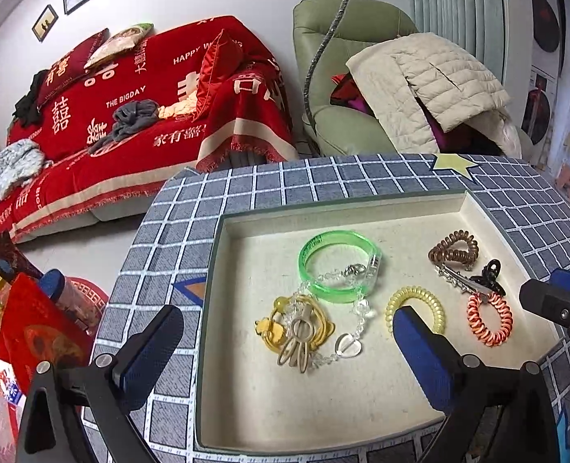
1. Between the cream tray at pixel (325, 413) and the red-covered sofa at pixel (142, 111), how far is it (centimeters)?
139.8 centimeters or so.
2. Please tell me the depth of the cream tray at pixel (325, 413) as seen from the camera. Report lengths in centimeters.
Its depth is about 13.6 centimeters.
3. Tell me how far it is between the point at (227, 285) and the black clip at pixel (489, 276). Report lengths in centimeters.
My estimate is 24.7 centimeters.
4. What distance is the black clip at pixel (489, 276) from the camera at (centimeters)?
The depth is 17.5 centimeters.
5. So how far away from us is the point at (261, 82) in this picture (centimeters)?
Estimated at 72.0 centimeters.
